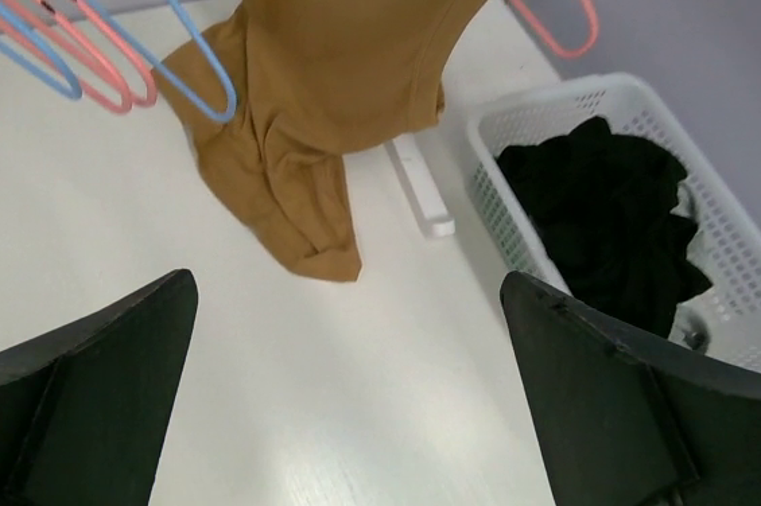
Estimate the straight-line distance from the gripper tips to the black garment @ 596,189. (in millimeters) Leave out the unit.

375

